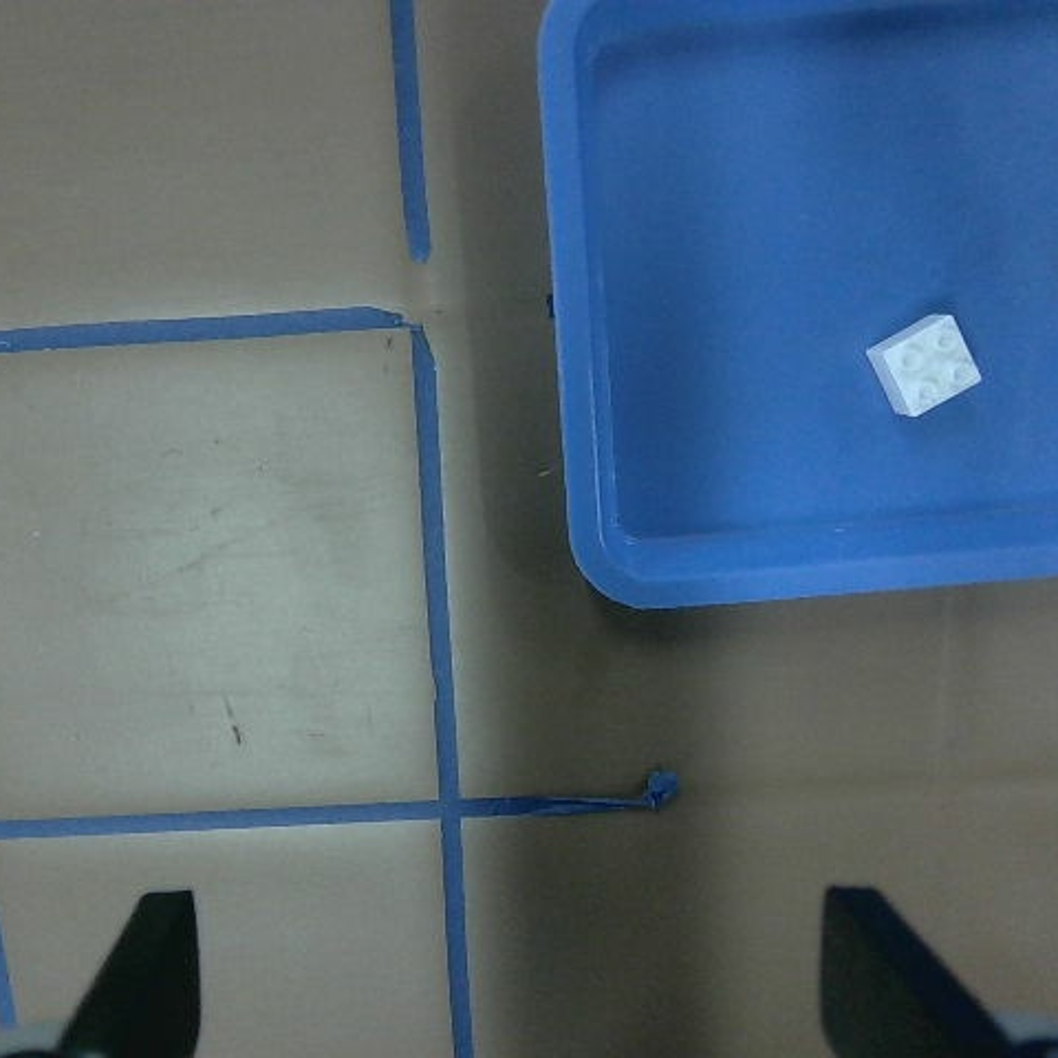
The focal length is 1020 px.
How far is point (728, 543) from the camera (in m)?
0.466
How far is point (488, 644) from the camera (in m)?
0.485
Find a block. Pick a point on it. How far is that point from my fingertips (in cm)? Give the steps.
Where the fingertips would meet: at (514, 900), depth ≈ 16.0 cm
Block: at (922, 364), depth ≈ 43.1 cm
Ahead = object depth − fingertip depth = 43.1 − 16.0 = 27.1 cm
Right of the fingertips ≈ 19.3 cm
Down from the fingertips ≈ -12.9 cm
Total distance = √(ahead² + right² + down²) = √(27.1² + 19.3² + (-12.9)²) = 35.7 cm
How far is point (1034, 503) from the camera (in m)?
0.463
